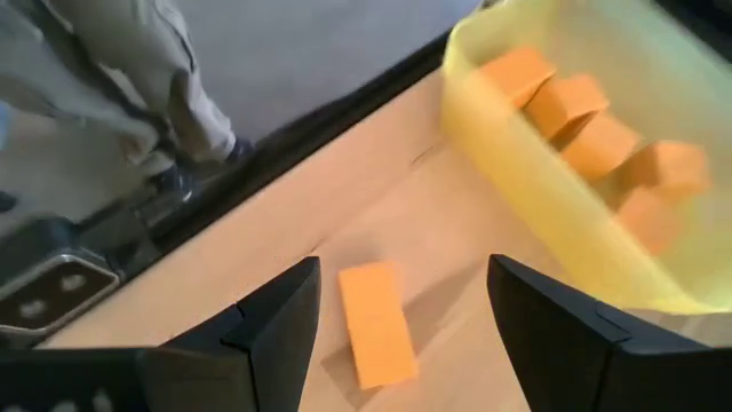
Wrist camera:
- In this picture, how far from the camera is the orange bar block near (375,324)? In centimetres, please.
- Approximately 19.9 cm.
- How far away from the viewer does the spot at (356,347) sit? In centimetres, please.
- That's 19.4 cm.
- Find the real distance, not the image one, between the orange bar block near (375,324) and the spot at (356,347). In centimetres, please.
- Roughly 1.6 cm.
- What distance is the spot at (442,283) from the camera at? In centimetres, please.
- About 22.5 cm.
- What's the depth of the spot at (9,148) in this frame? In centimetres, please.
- The spot at (9,148) sits about 24.3 cm away.
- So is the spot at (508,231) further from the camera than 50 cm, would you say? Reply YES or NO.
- NO
